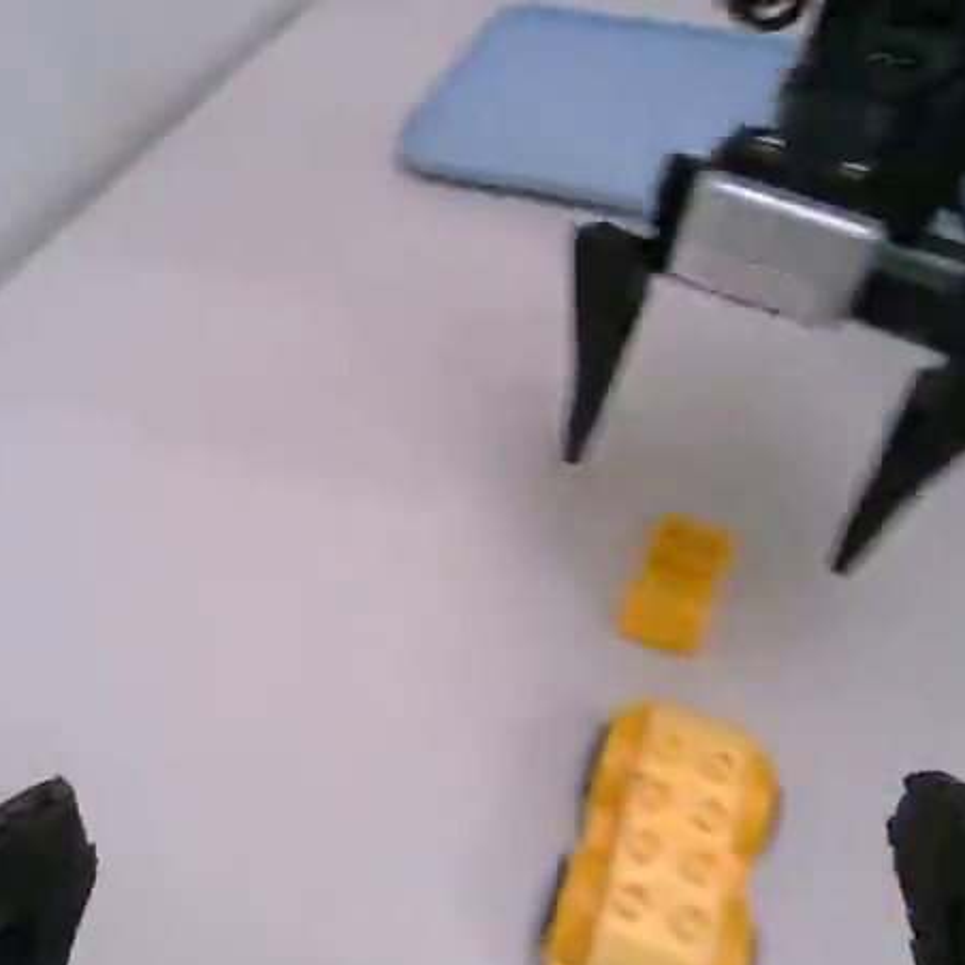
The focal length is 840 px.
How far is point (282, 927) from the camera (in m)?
0.263
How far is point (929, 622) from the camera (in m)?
0.337
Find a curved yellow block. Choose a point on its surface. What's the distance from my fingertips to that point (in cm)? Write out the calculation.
Where the fingertips would meet: at (494, 823), depth ≈ 9.5 cm
Curved yellow block: at (650, 929), depth ≈ 22.7 cm
Ahead = object depth − fingertip depth = 22.7 − 9.5 = 13.2 cm
Right of the fingertips ≈ 4.3 cm
Down from the fingertips ≈ 7.8 cm
Distance = √(ahead² + right² + down²) = √(13.2² + 4.3² + 7.8²) = 15.9 cm
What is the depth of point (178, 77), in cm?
59.6
